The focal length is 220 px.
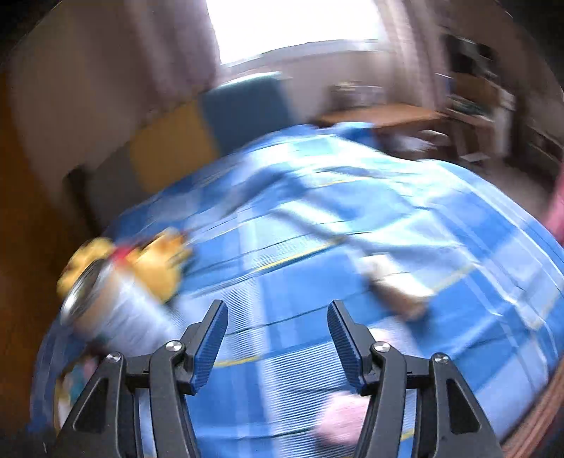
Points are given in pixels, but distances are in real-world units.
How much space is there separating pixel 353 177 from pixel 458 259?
299mm

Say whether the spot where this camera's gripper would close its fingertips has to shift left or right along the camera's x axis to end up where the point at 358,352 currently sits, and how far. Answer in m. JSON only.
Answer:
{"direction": "right", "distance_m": 0.030}

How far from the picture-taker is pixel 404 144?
0.759 metres

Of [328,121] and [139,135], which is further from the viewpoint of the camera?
[328,121]

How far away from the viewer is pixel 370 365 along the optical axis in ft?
0.219

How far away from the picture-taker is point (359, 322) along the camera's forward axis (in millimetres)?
246

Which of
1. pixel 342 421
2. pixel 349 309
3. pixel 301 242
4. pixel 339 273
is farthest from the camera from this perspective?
pixel 301 242

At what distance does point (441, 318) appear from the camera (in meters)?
0.201

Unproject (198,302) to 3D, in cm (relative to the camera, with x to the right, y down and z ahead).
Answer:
(-13.5, 9.9, 35.0)

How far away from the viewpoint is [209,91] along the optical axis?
2.430ft

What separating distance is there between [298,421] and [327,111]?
4.465ft

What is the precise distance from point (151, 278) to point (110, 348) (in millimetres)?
143

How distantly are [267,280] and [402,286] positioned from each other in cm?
20.4

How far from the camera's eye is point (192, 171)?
2.731 feet

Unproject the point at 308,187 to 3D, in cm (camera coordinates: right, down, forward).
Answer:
(7.0, -12.9, 46.1)

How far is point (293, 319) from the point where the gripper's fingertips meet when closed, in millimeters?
166

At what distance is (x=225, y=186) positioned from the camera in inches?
24.69

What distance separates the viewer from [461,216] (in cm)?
29.1

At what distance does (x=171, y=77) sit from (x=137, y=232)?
77.5 cm

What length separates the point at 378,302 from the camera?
10.05 inches

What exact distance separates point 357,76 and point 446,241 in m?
1.262

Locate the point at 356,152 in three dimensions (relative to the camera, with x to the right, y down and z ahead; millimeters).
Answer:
(248, -293, 601)

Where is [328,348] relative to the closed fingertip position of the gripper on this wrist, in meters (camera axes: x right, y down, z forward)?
(0.060, 0.087, 0.106)

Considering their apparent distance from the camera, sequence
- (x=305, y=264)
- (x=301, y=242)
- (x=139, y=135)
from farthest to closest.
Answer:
(x=139, y=135) → (x=301, y=242) → (x=305, y=264)

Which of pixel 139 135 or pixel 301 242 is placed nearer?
pixel 301 242

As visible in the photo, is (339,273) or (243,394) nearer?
(243,394)

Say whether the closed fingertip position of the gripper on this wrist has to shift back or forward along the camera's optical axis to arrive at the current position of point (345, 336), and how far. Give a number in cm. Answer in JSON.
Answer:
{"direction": "back", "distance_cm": 4.5}
